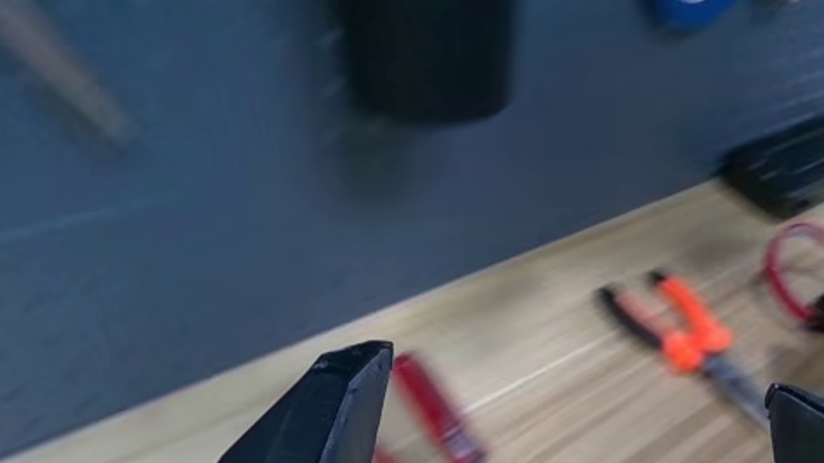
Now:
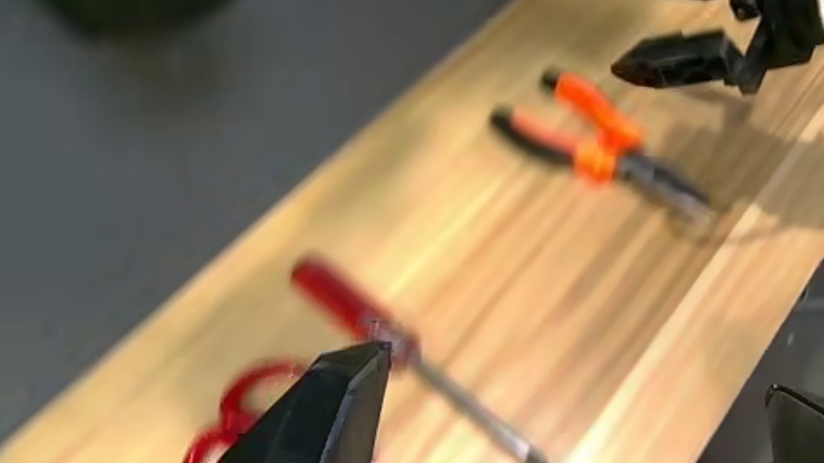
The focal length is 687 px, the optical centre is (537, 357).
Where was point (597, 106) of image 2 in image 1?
[694, 309]
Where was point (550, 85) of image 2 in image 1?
[657, 280]
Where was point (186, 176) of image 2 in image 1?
[339, 253]
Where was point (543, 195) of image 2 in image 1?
[629, 367]
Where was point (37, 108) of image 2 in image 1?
[264, 161]
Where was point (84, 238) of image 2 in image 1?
[241, 273]
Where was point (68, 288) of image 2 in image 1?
[207, 310]
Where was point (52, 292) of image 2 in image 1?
[195, 308]
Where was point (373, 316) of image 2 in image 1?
[452, 423]
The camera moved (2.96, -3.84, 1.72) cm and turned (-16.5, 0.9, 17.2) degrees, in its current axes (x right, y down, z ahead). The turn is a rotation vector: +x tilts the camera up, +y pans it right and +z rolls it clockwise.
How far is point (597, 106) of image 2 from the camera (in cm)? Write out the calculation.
Same point in image 1: (694, 309)
Lens distortion: small
With the camera's turn undone = (694, 309) rotated by (16.5, -0.9, -17.2) degrees = (640, 56)
Disparity in y = 56 - 106 = -50 px
Pixels from centre = 56 - 357 = -301 px
Depth = (focal length × move down - pixels from centre × move ahead) / disparity = (687 × (-3.84) - (-301) × 1.72) / (-50) = (-2638.08 - (-517.72)) / (-50) = -2120.36 / (-50) = 42.4 cm
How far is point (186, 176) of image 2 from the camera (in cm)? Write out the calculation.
Same point in image 1: (339, 253)
Lens distortion: small
With the camera's turn undone = (339, 253) rotated by (16.5, -0.9, -17.2) degrees = (257, 111)
Disparity in x = 257 - 186 = 71 px
Pixels from centre = 257 - 537 = -280 px
Depth = (focal length × move right - pixels from centre × move ahead) / disparity = (687 × 2.96 - (-280) × 1.72) / 71 = (2033.52 - (-481.6)) / 71 = 2515.12 / 71 = 35.4 cm
